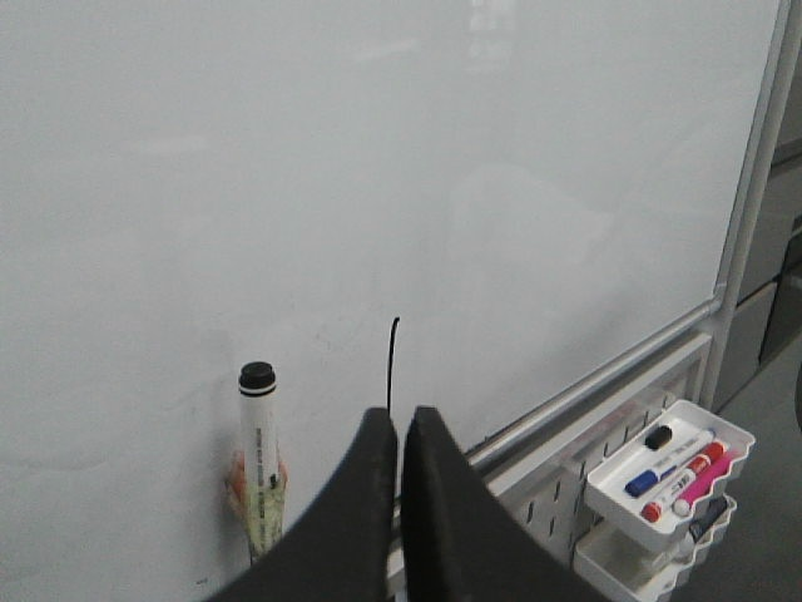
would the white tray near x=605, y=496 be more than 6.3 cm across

Yes

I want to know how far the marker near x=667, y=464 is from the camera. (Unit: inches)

Depth: 24.5 in.

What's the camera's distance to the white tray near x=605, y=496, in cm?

57.3 cm.

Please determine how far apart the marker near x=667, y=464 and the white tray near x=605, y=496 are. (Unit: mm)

Roughly 93 mm.

